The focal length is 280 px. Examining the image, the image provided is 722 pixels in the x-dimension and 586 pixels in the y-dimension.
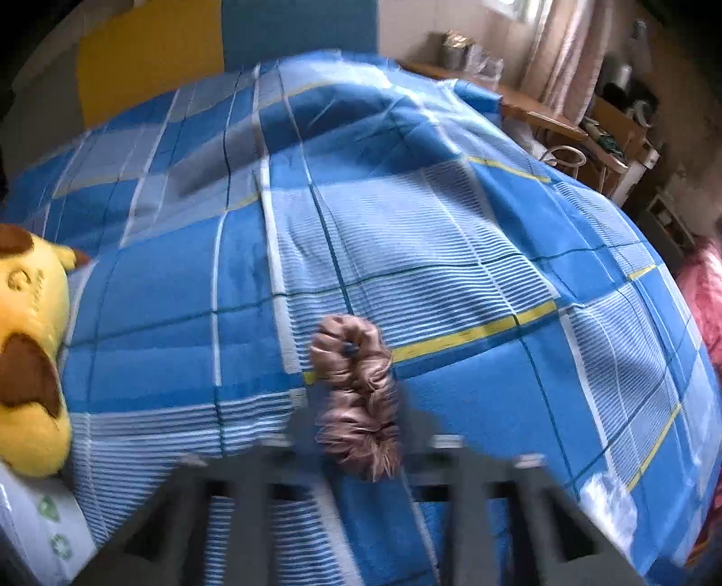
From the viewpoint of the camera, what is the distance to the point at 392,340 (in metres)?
0.142

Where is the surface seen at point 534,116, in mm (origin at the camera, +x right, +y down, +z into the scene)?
(452, -509, 464)

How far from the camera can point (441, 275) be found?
163 mm

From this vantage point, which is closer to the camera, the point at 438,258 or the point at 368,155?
the point at 438,258

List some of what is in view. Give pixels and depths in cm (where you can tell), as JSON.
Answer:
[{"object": "yellow plush bear", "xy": [27, 361]}, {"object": "brown scrunchie", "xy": [357, 392], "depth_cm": 11.2}, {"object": "blue checked bedspread", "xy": [474, 253], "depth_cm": 17.6}, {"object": "wooden desk", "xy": [537, 113], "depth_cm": 48.3}, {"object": "white container", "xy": [32, 528]}, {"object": "pink cloth", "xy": [704, 298]}]

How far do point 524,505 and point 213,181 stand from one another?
32.6 cm

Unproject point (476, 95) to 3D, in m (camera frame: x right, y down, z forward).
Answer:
(0.272, -0.506, 0.445)

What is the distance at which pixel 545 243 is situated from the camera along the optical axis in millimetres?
195

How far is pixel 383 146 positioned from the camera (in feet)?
0.718

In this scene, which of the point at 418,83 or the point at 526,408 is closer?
the point at 526,408

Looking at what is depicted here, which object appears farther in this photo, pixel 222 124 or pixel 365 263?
pixel 222 124

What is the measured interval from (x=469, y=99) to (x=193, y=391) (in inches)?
28.12

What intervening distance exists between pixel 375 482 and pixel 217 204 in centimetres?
23.7

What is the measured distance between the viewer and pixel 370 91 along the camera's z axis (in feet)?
0.747

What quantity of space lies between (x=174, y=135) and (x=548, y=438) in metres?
0.540

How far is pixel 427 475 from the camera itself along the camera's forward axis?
0.066 m

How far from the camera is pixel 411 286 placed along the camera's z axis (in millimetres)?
158

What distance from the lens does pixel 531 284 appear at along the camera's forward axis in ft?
0.536
